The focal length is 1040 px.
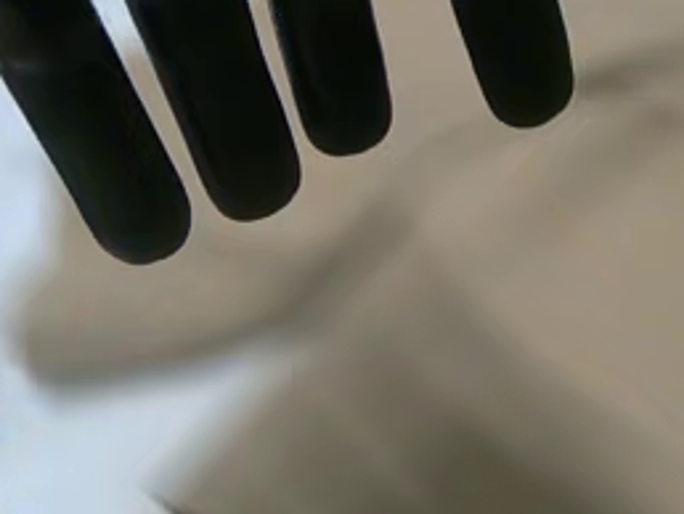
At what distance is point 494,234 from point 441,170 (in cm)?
4.3

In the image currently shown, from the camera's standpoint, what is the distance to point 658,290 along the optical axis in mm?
258

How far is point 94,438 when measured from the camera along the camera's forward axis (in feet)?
1.028

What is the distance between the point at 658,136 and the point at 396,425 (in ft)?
0.392

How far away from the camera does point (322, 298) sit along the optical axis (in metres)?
0.315

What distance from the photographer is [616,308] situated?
0.852ft

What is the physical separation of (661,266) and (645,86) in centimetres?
8.5

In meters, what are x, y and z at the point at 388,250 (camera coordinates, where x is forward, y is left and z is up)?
(0.319, -0.015, 0.002)

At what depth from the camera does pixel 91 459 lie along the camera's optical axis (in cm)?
30.6

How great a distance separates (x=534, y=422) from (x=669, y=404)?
33 millimetres

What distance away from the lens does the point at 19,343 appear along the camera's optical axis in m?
0.369

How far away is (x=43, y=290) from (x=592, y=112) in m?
0.204

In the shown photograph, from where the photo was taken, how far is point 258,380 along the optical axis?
300mm

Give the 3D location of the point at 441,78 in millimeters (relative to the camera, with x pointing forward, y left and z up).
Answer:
(380, -37, 65)

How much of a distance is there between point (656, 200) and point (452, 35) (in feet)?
0.465

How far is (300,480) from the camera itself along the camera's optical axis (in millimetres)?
264

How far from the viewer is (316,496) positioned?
0.258 metres

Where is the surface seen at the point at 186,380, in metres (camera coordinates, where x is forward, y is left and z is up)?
(0.314, 0.045, -0.037)
